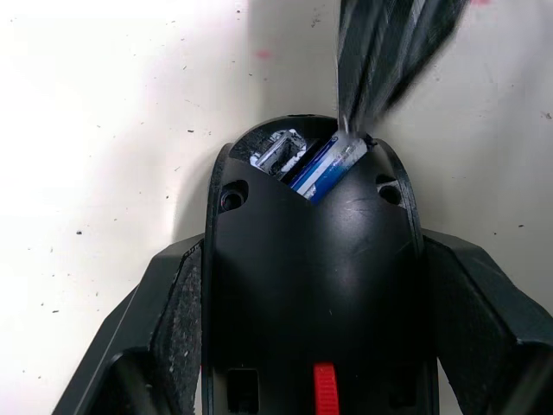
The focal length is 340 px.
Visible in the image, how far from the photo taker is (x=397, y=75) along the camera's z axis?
0.082 m

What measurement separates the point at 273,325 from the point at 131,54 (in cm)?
12.5

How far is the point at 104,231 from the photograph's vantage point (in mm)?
113

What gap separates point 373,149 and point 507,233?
0.183ft

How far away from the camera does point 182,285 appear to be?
7.0 cm

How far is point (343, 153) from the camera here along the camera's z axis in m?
0.091

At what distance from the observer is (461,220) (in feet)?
0.361

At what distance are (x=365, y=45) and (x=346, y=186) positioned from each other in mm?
34

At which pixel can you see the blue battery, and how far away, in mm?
(322, 167), 91 mm

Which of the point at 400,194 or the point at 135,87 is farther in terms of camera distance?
the point at 135,87

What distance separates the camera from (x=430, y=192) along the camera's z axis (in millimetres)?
114

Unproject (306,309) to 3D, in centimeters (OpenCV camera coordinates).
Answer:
(0.7, 2.3, 7.7)

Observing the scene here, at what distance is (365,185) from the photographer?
8.8cm

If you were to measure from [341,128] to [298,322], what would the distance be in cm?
5.2

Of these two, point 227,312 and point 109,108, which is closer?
point 227,312

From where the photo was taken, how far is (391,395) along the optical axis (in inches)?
2.88

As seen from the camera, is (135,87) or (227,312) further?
(135,87)

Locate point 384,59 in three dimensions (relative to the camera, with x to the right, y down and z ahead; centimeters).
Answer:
(2.6, -3.5, 8.1)
